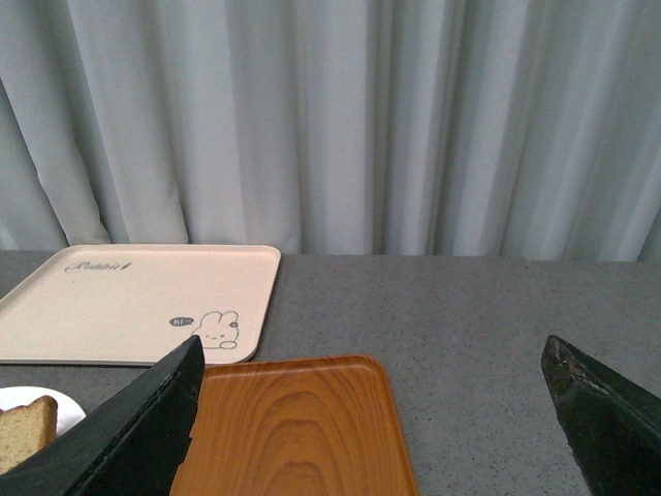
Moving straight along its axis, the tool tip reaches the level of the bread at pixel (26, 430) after 14 cm.
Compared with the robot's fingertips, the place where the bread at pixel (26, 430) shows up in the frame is lower.
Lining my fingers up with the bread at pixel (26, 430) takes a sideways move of 26 cm left.
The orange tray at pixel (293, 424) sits 35 cm from the gripper's fingertips.
